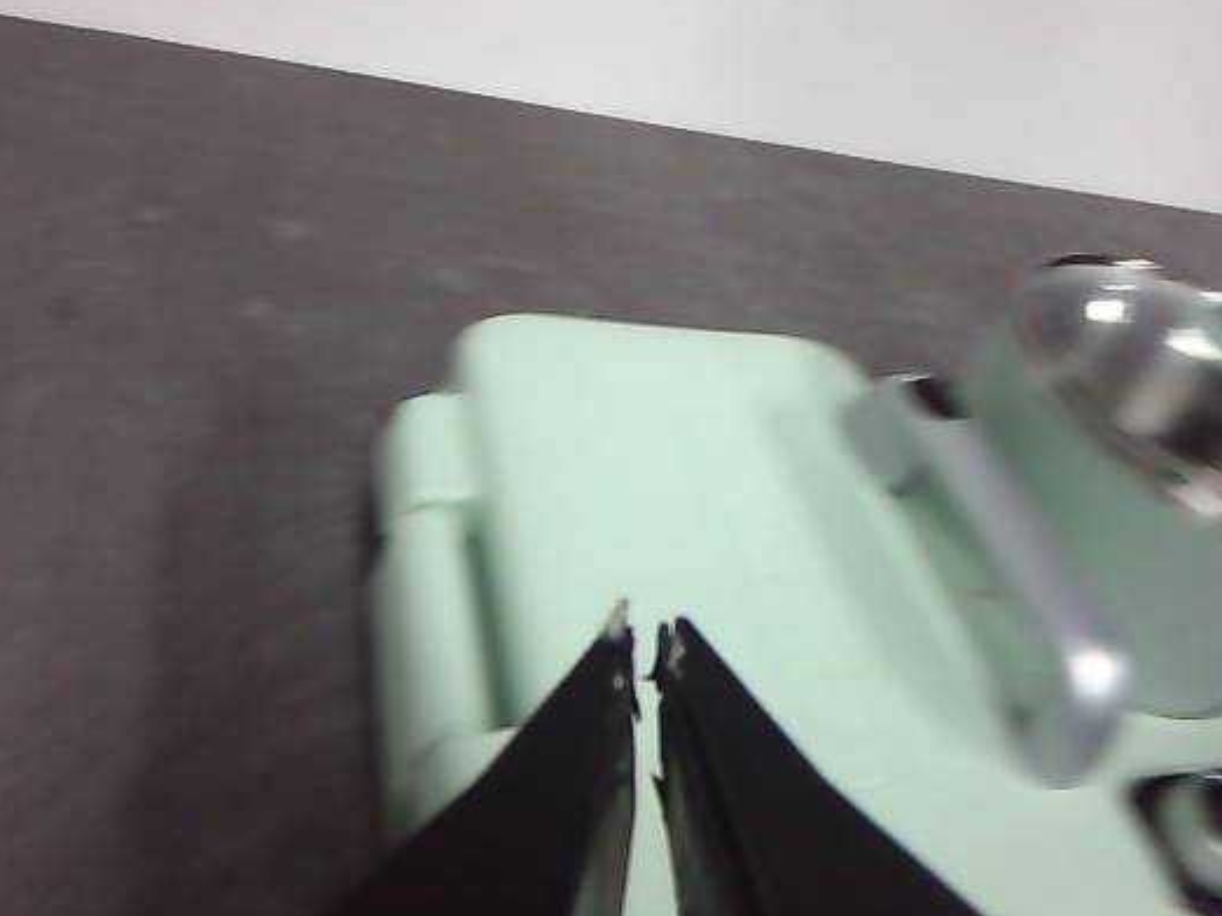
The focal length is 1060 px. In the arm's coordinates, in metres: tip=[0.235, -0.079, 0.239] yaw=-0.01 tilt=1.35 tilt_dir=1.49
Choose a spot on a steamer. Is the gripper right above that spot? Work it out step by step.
Steamer: pixel (1192, 517)
Going straight down, the gripper lands: below the picture
Gap right in the picture ~ 0.192 m
Gap up in the picture ~ 0.165 m
Picture right, in the arm's axes = (cos(yaw), sin(yaw)) = (cos(-0.01), sin(-0.01)) = (1.000, -0.010)
Picture up, in the arm's axes = (-sin(yaw), cos(yaw)) = (0.010, 1.000)
Move = gap right * picture right + gap up * picture up = 0.192 * (1.000, -0.010) + 0.165 * (0.010, 1.000) = (0.194, 0.163) m
Target = tip + move = (0.235, -0.079) + (0.194, 0.163) = (0.429, 0.084) m
Length of the move = sqrt(0.194**2 + 0.163**2) = 0.253 m
Lined up (within 0.02 m)? 0.253 >= 0.02, so no
